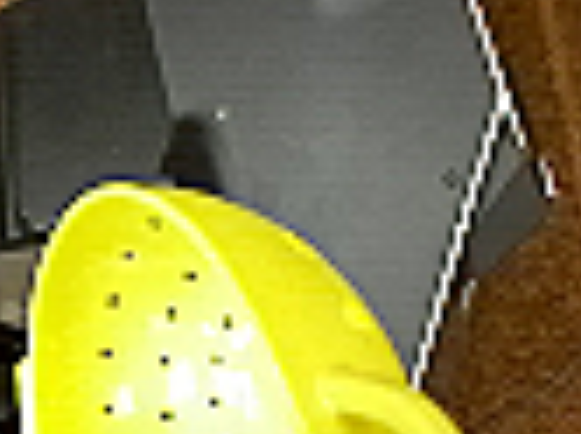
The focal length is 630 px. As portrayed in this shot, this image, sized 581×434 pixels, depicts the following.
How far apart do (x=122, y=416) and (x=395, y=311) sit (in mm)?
230

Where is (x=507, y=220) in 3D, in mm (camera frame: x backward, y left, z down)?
(-389, -132, 2)

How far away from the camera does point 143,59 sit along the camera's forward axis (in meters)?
0.507

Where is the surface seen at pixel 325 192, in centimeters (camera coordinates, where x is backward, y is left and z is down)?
(-44.0, -2.4, -1.7)

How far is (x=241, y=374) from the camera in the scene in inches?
7.67

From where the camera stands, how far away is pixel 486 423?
2.186 feet

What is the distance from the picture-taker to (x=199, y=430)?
0.193 meters

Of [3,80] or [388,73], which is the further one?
[3,80]

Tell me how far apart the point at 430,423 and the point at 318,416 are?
0.071ft

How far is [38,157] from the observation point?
54.2 cm

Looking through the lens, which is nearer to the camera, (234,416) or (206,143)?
(234,416)

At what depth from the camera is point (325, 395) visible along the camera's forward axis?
0.118 metres

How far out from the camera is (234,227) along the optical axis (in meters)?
0.153

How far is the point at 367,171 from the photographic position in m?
0.427

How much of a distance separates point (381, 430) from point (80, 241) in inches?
4.27

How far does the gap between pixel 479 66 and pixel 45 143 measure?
35.9 centimetres

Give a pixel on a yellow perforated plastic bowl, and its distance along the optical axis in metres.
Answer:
(206,416), 0.194 metres

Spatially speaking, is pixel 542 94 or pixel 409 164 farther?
pixel 542 94
